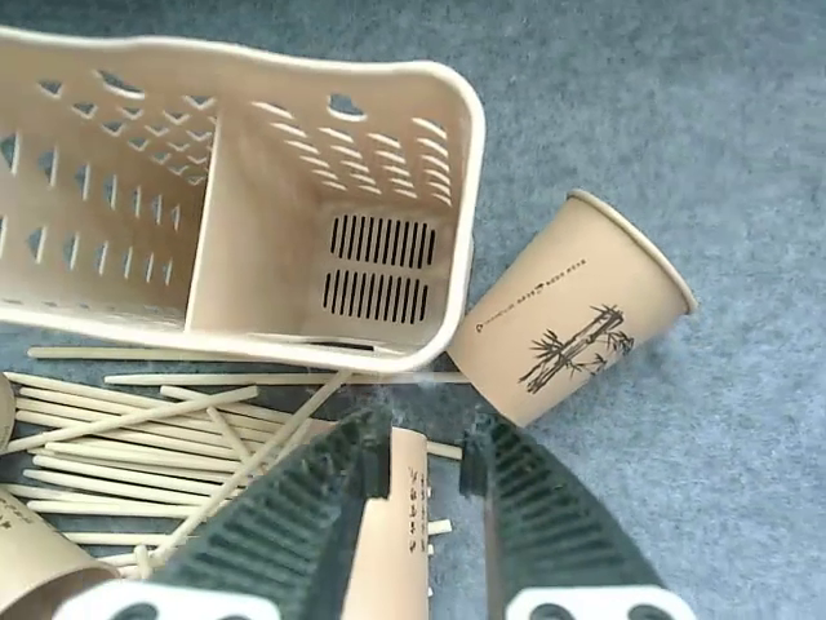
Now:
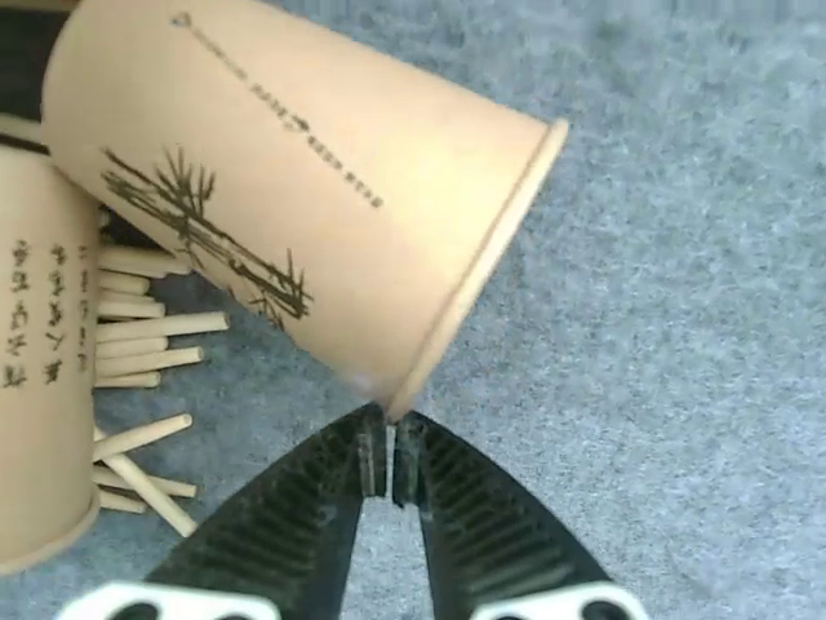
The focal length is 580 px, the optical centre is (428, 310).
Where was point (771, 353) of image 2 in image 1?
[795, 536]
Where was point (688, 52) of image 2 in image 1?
[699, 362]
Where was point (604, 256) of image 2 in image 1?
[675, 477]
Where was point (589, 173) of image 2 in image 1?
[657, 428]
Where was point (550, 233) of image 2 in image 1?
[640, 464]
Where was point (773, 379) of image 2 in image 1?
[802, 554]
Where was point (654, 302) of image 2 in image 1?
[713, 506]
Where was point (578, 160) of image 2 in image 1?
[650, 421]
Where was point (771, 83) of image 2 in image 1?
[749, 375]
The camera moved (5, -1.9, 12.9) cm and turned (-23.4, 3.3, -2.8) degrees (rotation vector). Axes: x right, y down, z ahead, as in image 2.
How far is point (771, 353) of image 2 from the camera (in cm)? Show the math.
In image 1: (795, 536)
Lens distortion: small
Corrected for the turn = (795, 536) rotated by (23.4, -3.3, 2.8) degrees = (721, 300)
Parallax in y = 300 − 353 = -53 px
Pixels from centre = 300 − 310 = -10 px
Depth = (focal length × move down − pixels from centre × move ahead) ÷ parallax = (580 × (-1.9) − (-10) × 12.9) ÷ (-53) = (-1102 − (-129)) ÷ (-53) = -973 ÷ (-53) = 18.4 cm
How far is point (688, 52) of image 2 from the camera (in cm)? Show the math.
In image 1: (699, 362)
Lens distortion: small
Corrected for the turn = (699, 362) rotated by (23.4, -3.3, 2.8) degrees = (673, 133)
Parallax in y = 133 − 52 = 81 px
Pixels from centre = 133 − 310 = -177 px
Depth = (focal length × move down − pixels from centre × move ahead) ÷ parallax = (580 × (-1.9) − (-177) × 12.9) ÷ 81 = (-1102 − (-2283.3)) ÷ 81 = 1181.3 ÷ 81 = 14.6 cm
